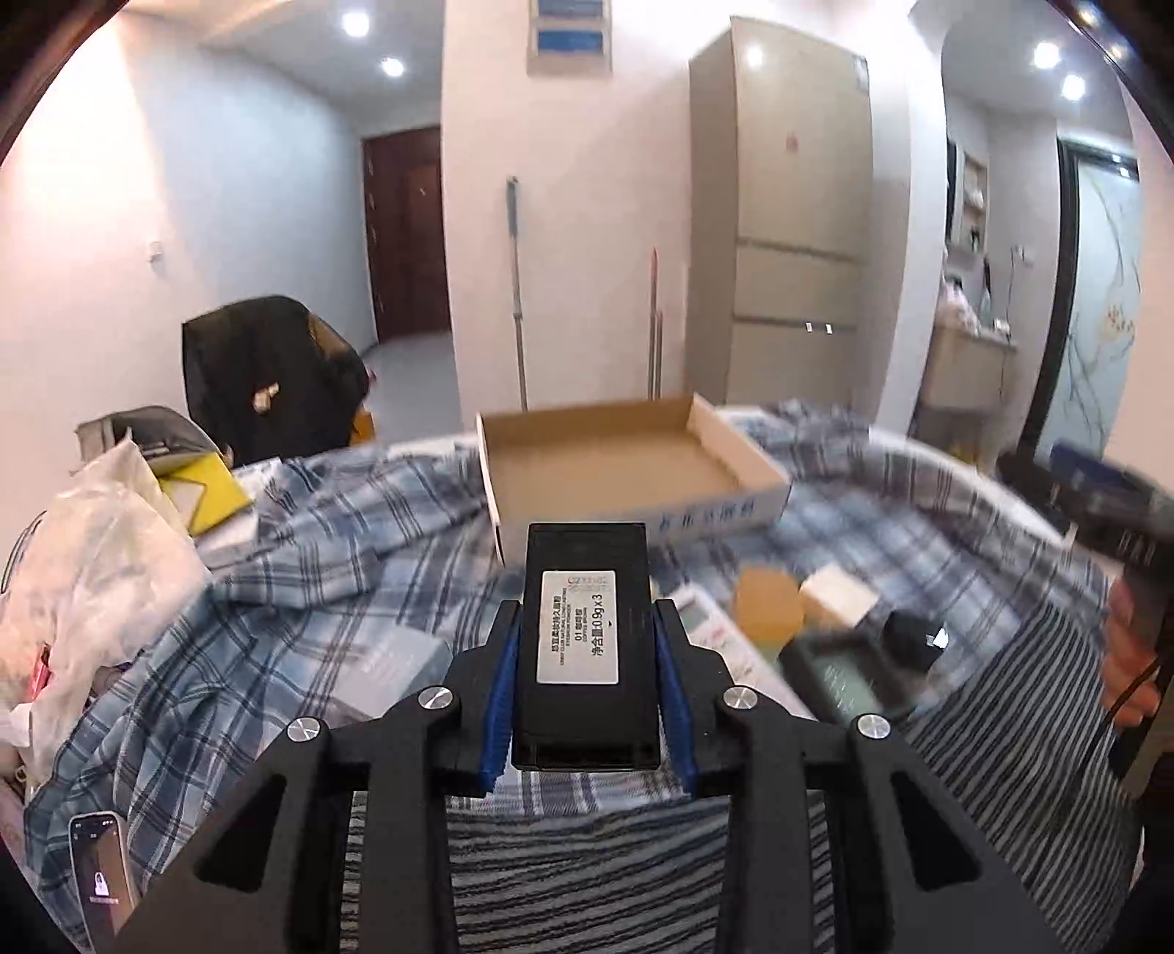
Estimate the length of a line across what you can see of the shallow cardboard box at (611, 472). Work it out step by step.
Physical span ≈ 25.1 cm
Edge pixels: (487, 492), (761, 449)
Span in pixels = √((761 - 487)² + (492 - 449)²) = 277 px
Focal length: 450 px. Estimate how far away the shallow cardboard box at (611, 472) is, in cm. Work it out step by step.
Distance = focal length × physical span / span in pixels = 450 × 25.1 / 277 = 40.8 cm
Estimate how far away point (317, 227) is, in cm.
243.5
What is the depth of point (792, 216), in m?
1.077
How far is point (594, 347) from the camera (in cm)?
173.1
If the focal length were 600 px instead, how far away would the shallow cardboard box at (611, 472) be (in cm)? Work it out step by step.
Distance = focal length × physical span / span in pixels = 600 × 25.1 / 277 = 54.4 cm
